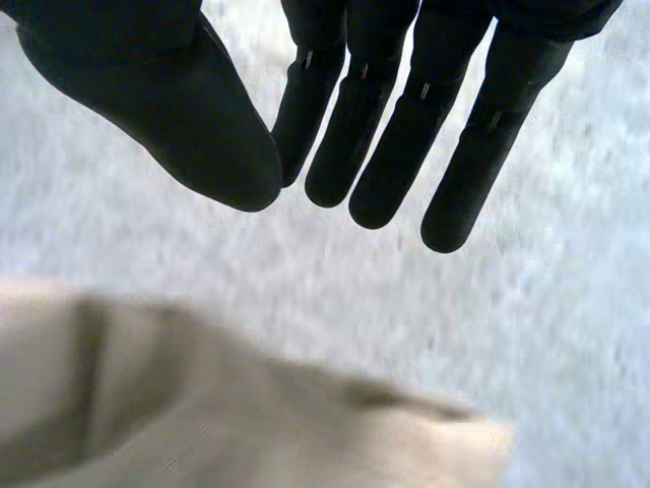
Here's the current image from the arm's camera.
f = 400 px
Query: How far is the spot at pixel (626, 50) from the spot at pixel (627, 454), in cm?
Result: I get 63.5 cm.
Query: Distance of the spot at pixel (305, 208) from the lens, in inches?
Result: It's roughly 20.4 in from the lens.
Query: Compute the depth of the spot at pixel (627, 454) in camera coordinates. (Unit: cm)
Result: Depth: 52.2 cm.
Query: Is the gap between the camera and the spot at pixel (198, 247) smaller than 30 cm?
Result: No
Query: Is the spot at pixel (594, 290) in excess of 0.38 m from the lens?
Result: Yes
